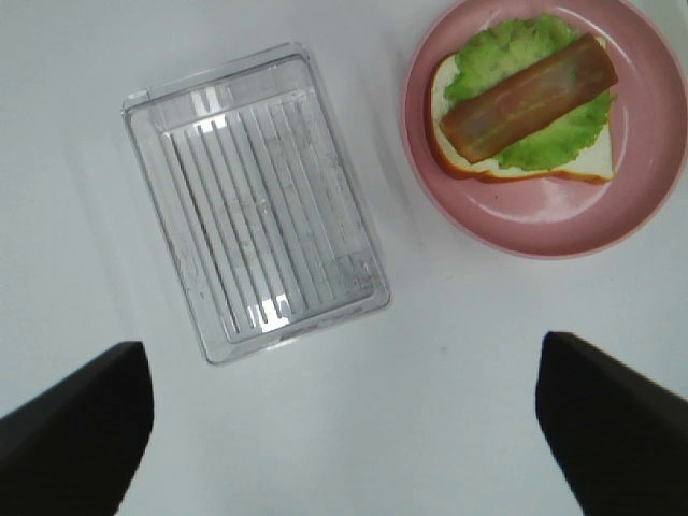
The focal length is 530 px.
* **alignment offset from the tool axis to the bacon strip located at [488, 123]:** Right by 10.8 cm and up by 1.2 cm
* **forward gripper travel left to the bacon strip located at [488, 123]:** 27.8 cm
